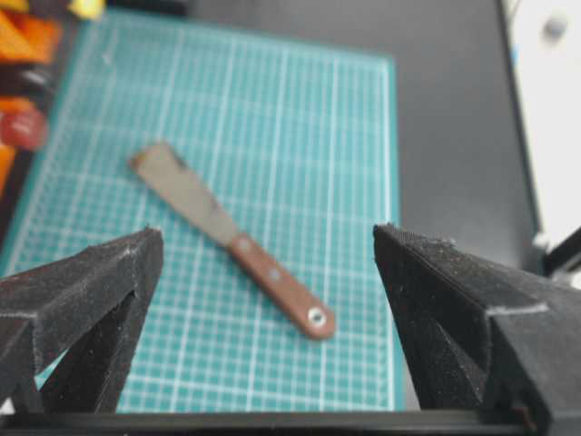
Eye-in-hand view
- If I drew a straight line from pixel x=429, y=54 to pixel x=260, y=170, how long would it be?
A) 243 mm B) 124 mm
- A
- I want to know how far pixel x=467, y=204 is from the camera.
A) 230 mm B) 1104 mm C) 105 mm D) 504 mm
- D
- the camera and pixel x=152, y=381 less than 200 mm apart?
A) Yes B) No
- B
